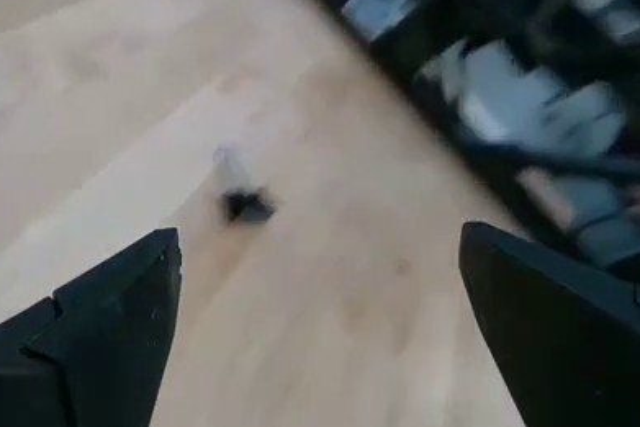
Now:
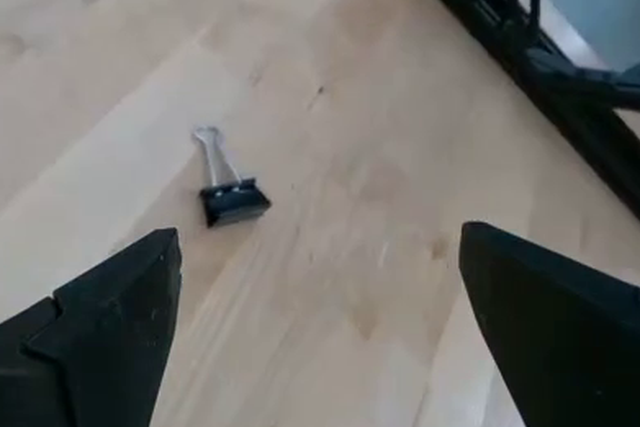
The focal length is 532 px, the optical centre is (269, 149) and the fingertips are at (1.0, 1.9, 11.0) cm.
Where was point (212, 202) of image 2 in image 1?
[230, 203]
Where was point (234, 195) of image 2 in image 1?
[245, 202]
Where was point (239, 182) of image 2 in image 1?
[247, 194]
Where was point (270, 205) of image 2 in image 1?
[272, 213]
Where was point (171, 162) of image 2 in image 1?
[197, 172]
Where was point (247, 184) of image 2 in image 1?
[253, 196]
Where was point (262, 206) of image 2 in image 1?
[266, 214]
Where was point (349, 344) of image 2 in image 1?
[337, 340]
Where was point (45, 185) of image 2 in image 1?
[106, 176]
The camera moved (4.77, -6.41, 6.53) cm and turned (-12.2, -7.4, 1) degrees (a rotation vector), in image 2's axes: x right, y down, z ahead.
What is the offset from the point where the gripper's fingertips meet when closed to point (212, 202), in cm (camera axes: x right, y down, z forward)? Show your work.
Match in image 1: (230, 203)
Lens distortion: small
With the camera's turn undone = (230, 203) rotated by (12.2, 7.4, -1) degrees = (299, 89)
Parallax in y = 89 - 202 = -113 px
Pixels from centre = 89 - 149 = -60 px
Depth = (focal length × move down - pixels from centre × move ahead) / parallax = (532 × (-6.41) - (-60) × 6.53) / (-113) = (-3410.12 - (-391.8)) / (-113) = -3018.32 / (-113) = 26.7 cm
Right of the camera = (x - centre x) × depth / focal length = (212 - 269) × 26.7 / 532 = -2.9 cm
Down from the camera = (y - centre y) × depth / focal length = (202 - 149) × 26.7 / 532 = 2.7 cm
From the fingertips = (right, down, depth) - fingertips = (-2.9, 2.7, 26.7) - (1.0, 1.9, 11.0) = (-3.9, 0.8, 15.7) cm
Between the fingers? no
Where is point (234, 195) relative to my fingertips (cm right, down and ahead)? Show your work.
Match in image 1: (245, 202)
Lens distortion: small
With the camera's turn undone = (245, 202) rotated by (12.2, 7.4, -1) degrees = (314, 88)
Parallax in y = 88 - 195 = -107 px
Pixels from centre = 88 - 149 = -61 px
Depth = (focal length × move down - pixels from centre × move ahead) / parallax = (532 × (-6.41) - (-61) × 6.53) / (-107) = (-3410.12 - (-398.33)) / (-107) = -3011.79 / (-107) = 28.1 cm
Right of the camera = (x - centre x) × depth / focal length = (234 - 269) × 28.1 / 532 = -1.8 cm
Down from the camera = (y - centre y) × depth / focal length = (195 - 149) × 28.1 / 532 = 2.4 cm
From the fingertips = (right, down, depth) - fingertips = (-1.8, 2.4, 28.1) - (1.0, 1.9, 11.0) = (-2.8, 0.5, 17.1) cm
Between the fingers? no
